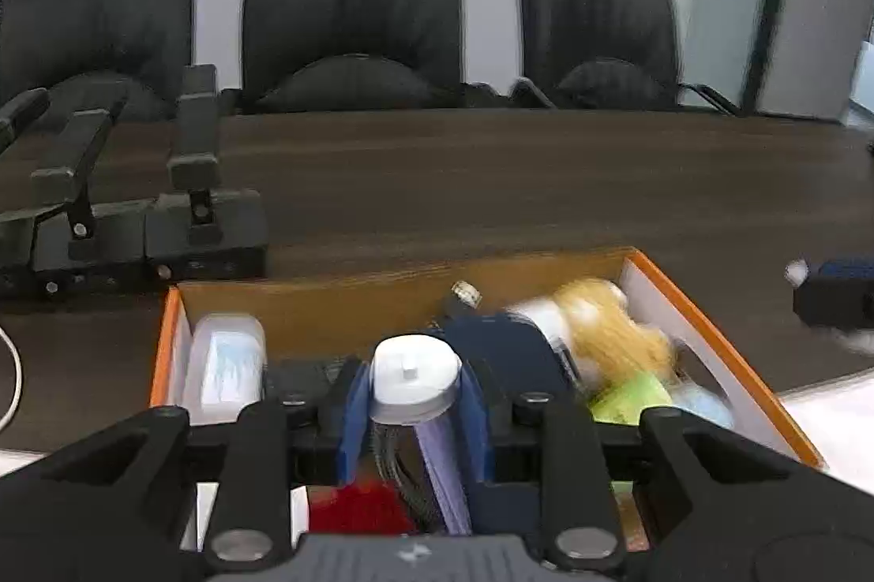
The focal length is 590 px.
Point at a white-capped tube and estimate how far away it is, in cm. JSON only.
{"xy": [414, 374], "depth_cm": 13.4}
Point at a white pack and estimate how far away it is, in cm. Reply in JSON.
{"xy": [226, 368], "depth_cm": 29.3}
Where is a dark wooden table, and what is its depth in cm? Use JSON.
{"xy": [577, 187], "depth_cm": 64.6}
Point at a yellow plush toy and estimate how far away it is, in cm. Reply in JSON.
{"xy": [609, 328], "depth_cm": 35.7}
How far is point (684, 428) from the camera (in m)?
0.09
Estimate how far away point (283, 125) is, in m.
0.74
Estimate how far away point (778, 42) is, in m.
2.94
